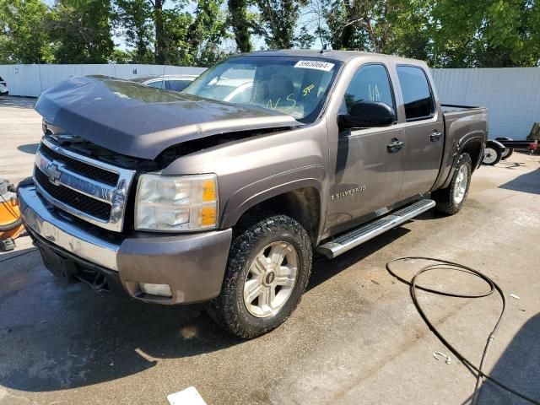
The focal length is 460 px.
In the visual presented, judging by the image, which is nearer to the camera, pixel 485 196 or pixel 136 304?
pixel 136 304

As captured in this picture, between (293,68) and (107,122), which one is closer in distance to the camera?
(107,122)

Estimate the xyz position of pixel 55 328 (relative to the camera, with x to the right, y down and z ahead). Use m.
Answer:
(-1.52, 0.89, 3.24)

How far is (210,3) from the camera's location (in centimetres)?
2830

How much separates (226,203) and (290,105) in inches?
53.0

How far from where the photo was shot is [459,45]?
798 inches

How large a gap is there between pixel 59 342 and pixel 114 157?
1.36m

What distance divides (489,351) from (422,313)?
1.85 ft

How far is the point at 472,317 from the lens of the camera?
361cm

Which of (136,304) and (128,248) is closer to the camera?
(128,248)

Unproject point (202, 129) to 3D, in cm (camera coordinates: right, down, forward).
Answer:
(-38, -41, 258)

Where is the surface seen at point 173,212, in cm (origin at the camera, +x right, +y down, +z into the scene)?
(-53, 5, 249)

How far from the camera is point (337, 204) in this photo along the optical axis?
362 centimetres

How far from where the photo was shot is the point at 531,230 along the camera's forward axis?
582 cm

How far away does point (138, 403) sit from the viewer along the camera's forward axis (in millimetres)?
2551

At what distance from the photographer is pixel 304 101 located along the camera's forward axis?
11.8 feet

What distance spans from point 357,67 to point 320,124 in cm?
86

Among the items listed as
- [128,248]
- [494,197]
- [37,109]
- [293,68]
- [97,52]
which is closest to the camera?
[128,248]

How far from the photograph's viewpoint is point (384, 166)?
4.04m

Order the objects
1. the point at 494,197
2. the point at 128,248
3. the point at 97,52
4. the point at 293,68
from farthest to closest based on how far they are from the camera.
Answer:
the point at 97,52, the point at 494,197, the point at 293,68, the point at 128,248

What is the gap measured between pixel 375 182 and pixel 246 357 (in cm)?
188

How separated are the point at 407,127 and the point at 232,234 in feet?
7.79

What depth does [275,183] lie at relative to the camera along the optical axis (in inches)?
114
